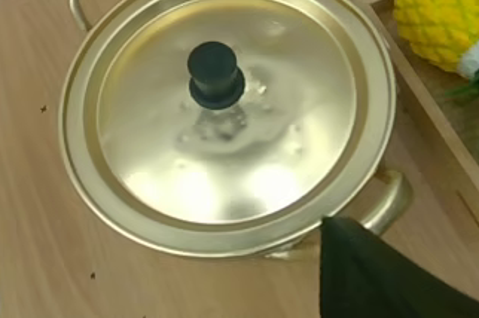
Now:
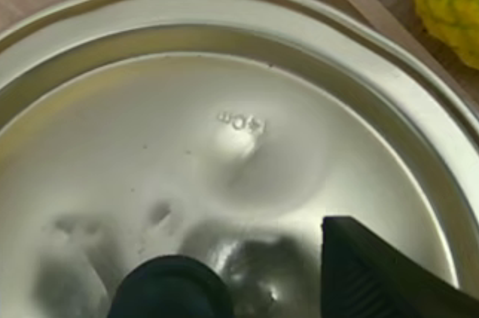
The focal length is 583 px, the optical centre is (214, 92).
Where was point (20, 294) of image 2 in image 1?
[156, 70]
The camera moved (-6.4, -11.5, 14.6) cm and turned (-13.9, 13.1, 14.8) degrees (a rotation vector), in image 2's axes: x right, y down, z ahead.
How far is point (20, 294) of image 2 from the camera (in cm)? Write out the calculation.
Match in image 1: (156, 70)
Lens distortion: small
With the camera's turn undone = (156, 70) rotated by (13.9, -13.1, -14.8) degrees = (-12, -44)
Shift in y = -44 - 294 = -338 px
Pixels from centre = -44 - 92 = -136 px
Depth = (focal length * move down - pixels from centre * move ahead) / shift = (583 * (-11.5) - (-136) * 14.6) / (-338) = (-6704.5 - (-1985.6)) / (-338) = -4718.9 / (-338) = 14.0 cm
